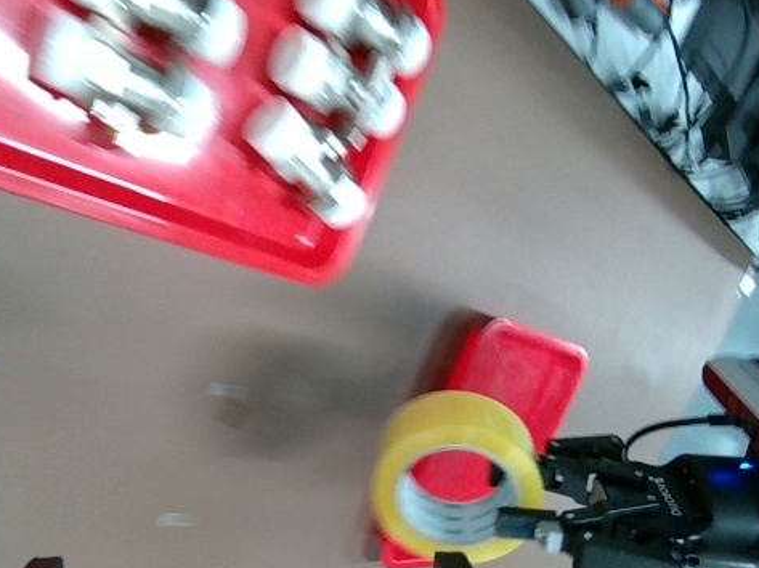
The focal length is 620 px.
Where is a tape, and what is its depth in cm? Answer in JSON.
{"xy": [442, 421], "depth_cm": 42.7}
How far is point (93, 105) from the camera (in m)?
0.37
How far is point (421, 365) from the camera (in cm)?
68.6
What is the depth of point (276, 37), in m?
0.45
